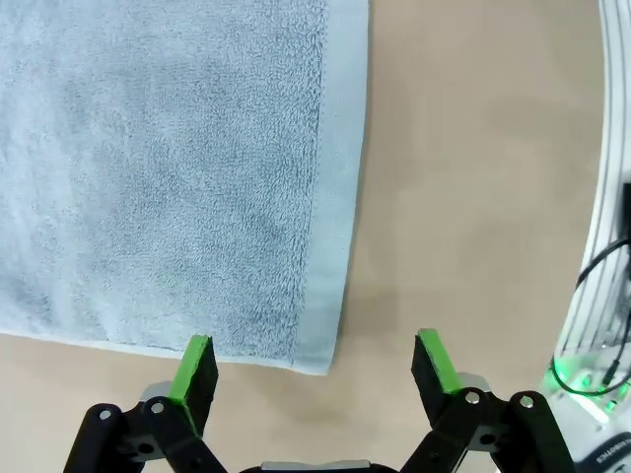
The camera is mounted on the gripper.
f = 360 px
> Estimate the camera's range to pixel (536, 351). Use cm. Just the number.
18.1
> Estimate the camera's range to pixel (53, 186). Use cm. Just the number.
13.9
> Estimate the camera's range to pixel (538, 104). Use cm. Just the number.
14.0
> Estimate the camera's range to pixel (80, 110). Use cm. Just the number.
13.0
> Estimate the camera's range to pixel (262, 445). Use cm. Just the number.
18.9
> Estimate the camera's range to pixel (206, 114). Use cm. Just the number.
13.6
